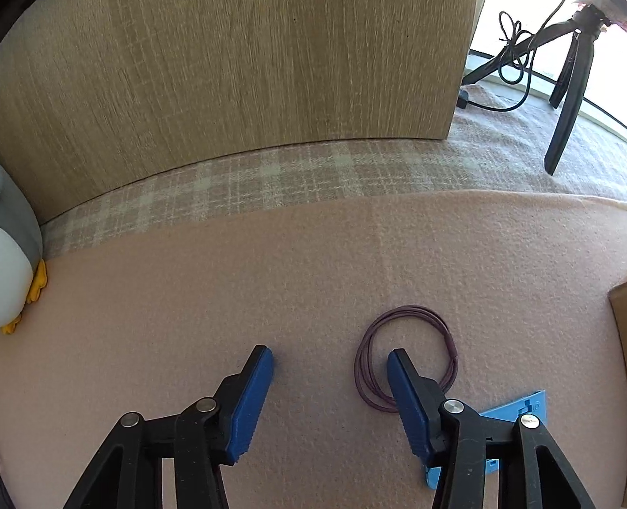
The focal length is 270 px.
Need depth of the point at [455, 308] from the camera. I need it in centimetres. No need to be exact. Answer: around 13 centimetres
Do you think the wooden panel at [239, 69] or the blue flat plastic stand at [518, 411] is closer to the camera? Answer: the blue flat plastic stand
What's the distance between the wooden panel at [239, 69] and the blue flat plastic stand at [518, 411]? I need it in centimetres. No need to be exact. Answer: around 24 centimetres
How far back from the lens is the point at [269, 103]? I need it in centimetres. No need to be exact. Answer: around 15 centimetres
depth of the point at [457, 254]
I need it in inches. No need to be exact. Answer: around 5 inches
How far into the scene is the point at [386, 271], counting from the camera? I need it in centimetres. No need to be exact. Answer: around 14 centimetres
